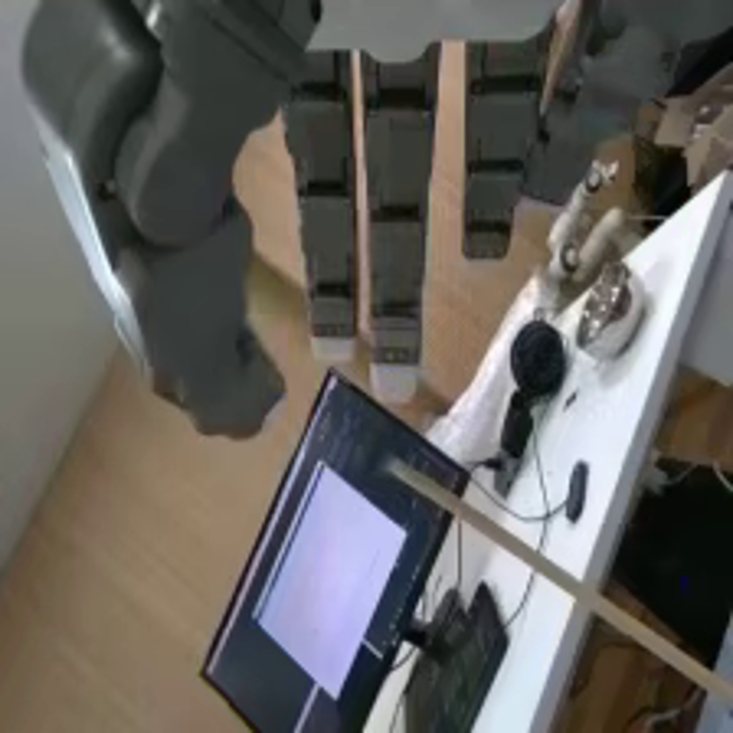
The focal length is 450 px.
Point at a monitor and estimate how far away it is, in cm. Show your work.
Pixel: (332, 584)
Edges: (259, 535), (418, 603)
Apparent size = sqrt((418 - 259)**2 + (603 - 535)**2) = 173 px
Real size ~ 33.1 cm
Depth = focal length * real size / apparent size = 450 * 33.1 / 173 = 86.1 cm
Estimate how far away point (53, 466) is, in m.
2.534
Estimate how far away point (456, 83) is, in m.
2.796
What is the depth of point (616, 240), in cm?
235.1
